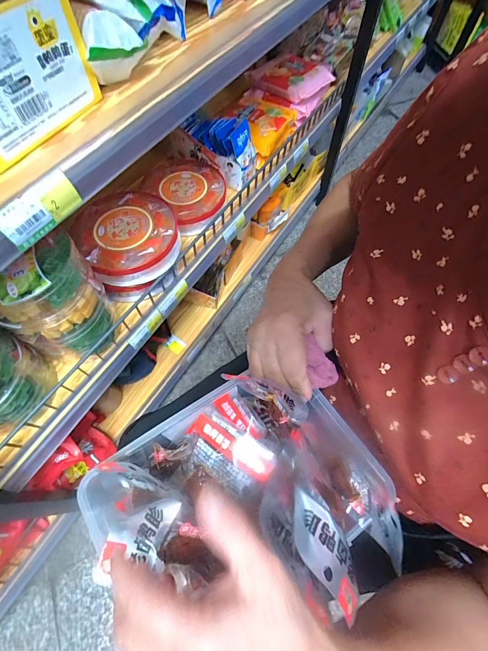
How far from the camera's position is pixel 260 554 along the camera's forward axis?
0.182 metres

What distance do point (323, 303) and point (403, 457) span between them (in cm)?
13.8

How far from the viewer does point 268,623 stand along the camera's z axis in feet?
0.543

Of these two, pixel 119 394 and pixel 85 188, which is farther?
pixel 119 394

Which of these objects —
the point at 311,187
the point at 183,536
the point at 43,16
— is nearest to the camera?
the point at 183,536

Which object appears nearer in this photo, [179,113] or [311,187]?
[179,113]

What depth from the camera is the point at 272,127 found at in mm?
712

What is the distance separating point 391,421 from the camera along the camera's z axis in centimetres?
23.7

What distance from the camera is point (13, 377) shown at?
16.61 inches

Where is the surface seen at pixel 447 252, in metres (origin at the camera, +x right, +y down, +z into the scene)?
(0.135, -0.048, 0.208)

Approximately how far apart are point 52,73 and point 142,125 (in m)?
0.089

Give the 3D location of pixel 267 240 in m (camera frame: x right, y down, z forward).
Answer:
(0.075, -0.269, 0.991)

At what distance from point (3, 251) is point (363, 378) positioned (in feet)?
1.095

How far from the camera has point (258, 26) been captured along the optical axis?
43.8 cm

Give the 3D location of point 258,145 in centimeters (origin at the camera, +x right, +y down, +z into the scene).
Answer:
(3.2, -39.7, 69.3)

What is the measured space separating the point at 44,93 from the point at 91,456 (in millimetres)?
622

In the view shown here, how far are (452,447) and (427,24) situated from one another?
6.344 feet

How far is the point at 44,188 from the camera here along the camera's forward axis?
0.295 m

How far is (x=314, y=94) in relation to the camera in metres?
0.759

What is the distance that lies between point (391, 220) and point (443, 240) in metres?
0.043

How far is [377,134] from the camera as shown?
4.589 feet

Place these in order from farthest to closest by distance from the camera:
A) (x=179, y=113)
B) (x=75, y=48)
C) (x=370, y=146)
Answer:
(x=370, y=146), (x=179, y=113), (x=75, y=48)

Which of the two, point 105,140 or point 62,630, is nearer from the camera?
point 105,140
